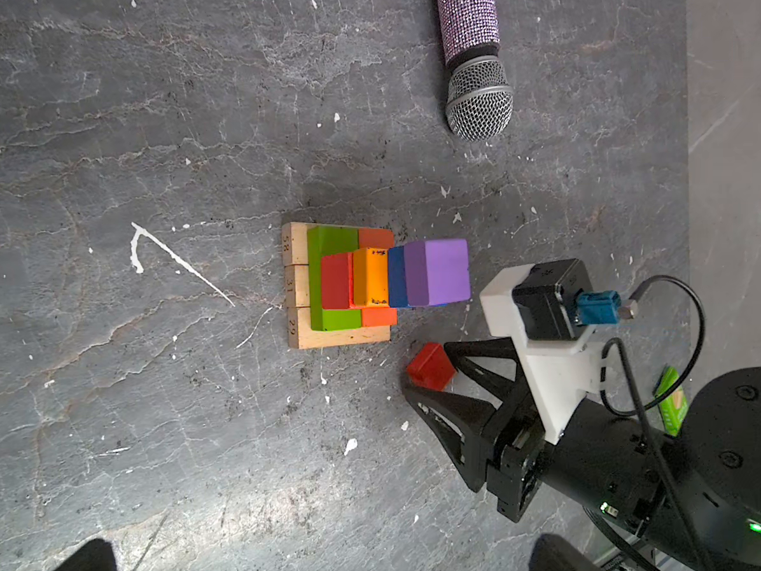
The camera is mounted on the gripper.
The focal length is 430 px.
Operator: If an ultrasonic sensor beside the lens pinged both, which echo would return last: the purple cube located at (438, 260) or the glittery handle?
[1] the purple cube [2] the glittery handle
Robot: 2
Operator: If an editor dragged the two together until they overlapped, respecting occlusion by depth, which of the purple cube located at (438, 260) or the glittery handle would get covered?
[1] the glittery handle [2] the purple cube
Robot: 1
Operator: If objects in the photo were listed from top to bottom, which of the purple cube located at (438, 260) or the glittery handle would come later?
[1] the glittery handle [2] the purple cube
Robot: 2
